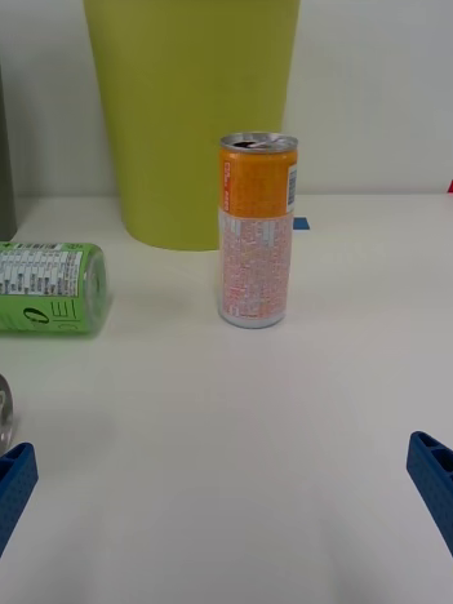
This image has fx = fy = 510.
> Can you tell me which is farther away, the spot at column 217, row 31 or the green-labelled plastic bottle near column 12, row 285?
The spot at column 217, row 31.
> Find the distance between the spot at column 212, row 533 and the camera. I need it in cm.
23.1 cm.
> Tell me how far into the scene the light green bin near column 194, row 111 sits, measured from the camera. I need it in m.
0.426 m.
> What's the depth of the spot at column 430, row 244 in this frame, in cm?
52.4 cm.
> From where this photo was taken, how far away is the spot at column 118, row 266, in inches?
18.5 in.
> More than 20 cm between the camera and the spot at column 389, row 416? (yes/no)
Yes.
